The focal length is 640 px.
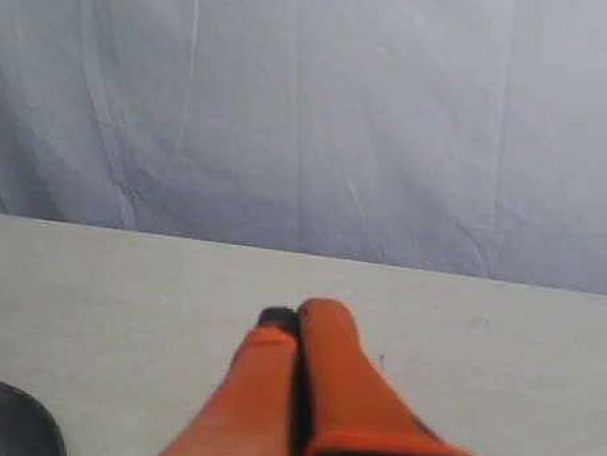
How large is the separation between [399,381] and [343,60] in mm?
403

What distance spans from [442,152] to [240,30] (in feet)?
0.957

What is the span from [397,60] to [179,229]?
1.348ft

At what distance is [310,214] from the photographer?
2.824 feet

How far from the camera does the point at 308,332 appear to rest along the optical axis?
10.6cm

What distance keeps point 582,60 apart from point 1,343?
62.8 cm

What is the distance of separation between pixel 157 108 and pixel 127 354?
42.9cm

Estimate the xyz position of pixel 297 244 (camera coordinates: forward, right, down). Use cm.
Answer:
(88.7, -0.8, 2.2)

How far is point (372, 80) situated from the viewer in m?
0.759

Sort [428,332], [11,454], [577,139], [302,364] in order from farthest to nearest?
[577,139]
[428,332]
[11,454]
[302,364]

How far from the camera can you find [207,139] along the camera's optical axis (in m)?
0.873

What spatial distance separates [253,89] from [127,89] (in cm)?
19.2

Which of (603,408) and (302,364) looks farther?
(603,408)

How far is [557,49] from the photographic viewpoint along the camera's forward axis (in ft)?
2.231

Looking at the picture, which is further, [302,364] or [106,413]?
[106,413]

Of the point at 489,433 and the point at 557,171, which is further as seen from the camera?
the point at 557,171

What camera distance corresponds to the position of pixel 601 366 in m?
0.536

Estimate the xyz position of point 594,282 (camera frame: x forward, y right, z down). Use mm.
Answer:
(772, 340, 62)

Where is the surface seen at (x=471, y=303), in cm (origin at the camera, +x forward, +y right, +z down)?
(63.0, 16.1, 7.2)

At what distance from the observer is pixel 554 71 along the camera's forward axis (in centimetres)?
69.1

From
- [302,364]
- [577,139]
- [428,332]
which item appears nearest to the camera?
[302,364]

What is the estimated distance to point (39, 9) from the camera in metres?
0.870

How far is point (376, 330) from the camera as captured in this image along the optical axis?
584mm
